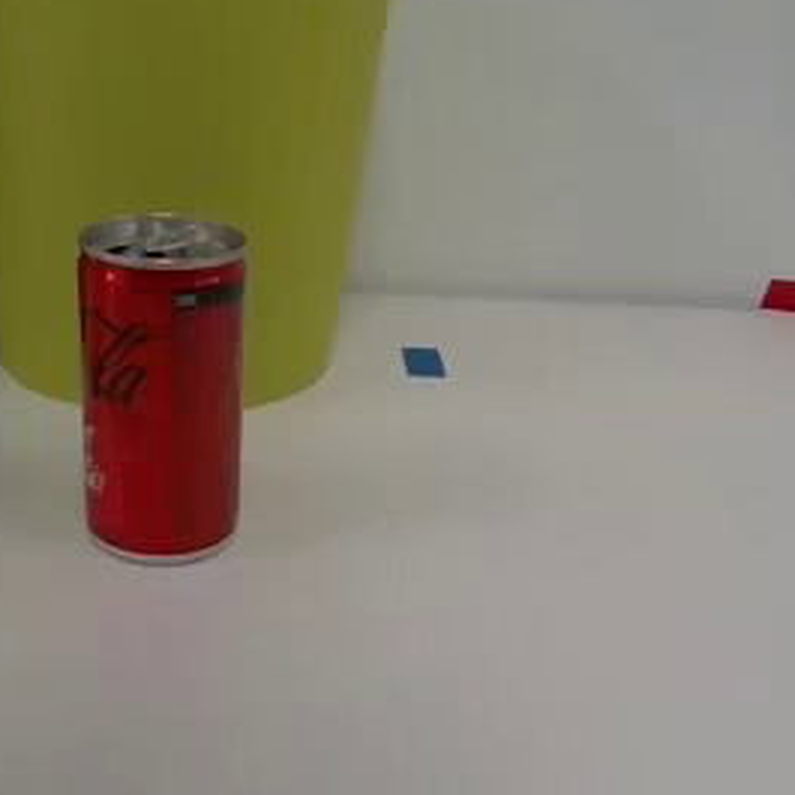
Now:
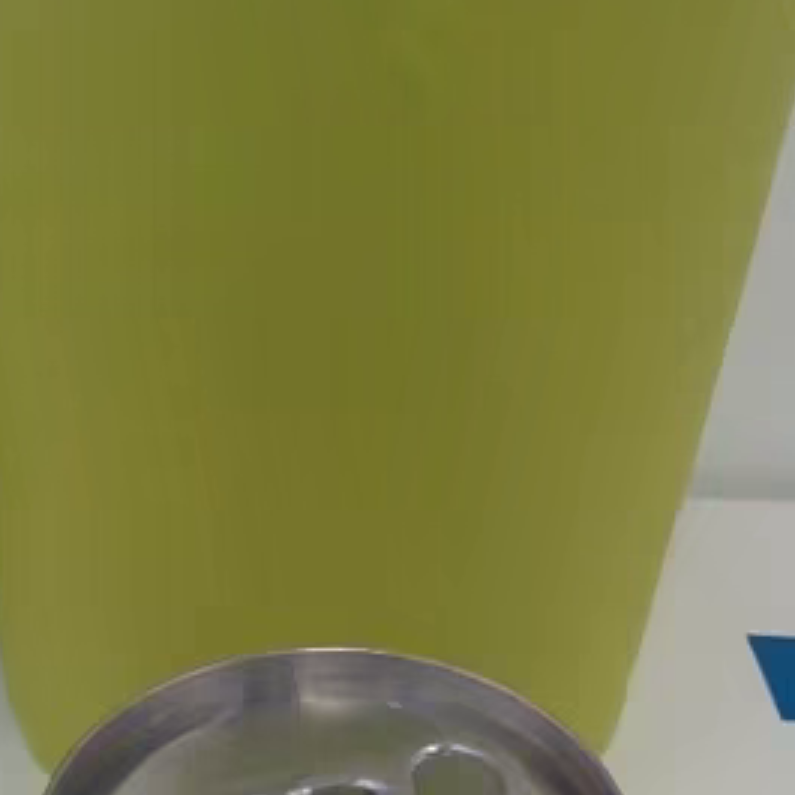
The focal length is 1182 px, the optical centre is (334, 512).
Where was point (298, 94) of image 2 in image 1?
[149, 38]
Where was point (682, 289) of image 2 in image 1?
[319, 130]
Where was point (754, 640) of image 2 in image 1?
[404, 349]
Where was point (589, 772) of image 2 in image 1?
[236, 235]
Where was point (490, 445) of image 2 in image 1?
[234, 194]
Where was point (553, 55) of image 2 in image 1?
[248, 26]
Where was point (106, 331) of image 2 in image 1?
[69, 137]
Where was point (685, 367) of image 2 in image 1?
[328, 170]
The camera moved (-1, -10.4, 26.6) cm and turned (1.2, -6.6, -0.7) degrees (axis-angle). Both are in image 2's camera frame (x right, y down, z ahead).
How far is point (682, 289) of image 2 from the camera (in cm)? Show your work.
Same point in image 1: (319, 130)
Lens distortion: small
With the camera's turn undone = (319, 130) rotated by (-1.2, 6.6, 0.7) degrees = (460, 156)
Shift in x = 460 - 682 = -222 px
Pixels from centre = 460 - 334 = 126 px
Depth = (focal length × move right - pixels from centre × move ahead) / shift = (1182 × (-1) - 126 × 26.6) / (-222) = (-1182 - 3351.6) / (-222) = -4533.6 / (-222) = 20.4 cm
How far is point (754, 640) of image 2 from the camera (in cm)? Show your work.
Same point in image 1: (404, 349)
Lens distortion: small
With the camera's turn undone = (404, 349) rotated by (-1.2, 6.6, 0.7) degrees = (544, 374)
Shift in y = 374 - 640 = -266 px
Pixels from centre = 374 - 512 = -138 px
Depth = (focal length × move down - pixels from centre × move ahead) / shift = (1182 × (-10.4) - (-138) × 26.6) / (-266) = (-12292.8 - (-3670.8)) / (-266) = -8622 / (-266) = 32.4 cm
